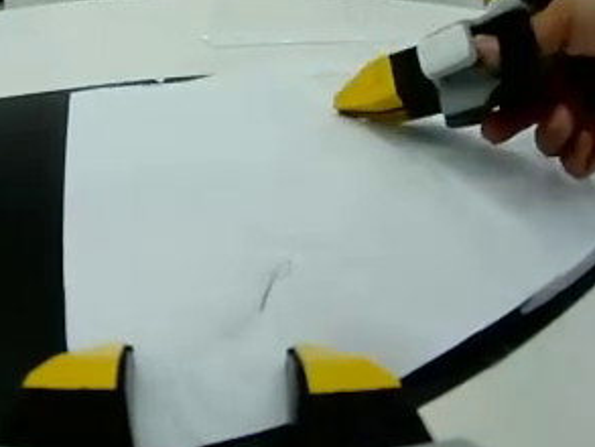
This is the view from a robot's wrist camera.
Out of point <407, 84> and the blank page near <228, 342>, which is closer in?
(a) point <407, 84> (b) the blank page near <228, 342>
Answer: (b)
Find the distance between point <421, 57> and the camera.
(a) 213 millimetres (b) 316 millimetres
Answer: (a)
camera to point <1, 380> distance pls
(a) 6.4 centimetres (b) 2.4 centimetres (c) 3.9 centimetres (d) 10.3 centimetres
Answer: (d)
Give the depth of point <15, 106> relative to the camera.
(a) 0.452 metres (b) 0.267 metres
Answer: (b)
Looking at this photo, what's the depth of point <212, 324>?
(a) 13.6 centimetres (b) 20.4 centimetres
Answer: (a)
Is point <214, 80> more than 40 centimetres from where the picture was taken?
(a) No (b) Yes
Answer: (a)
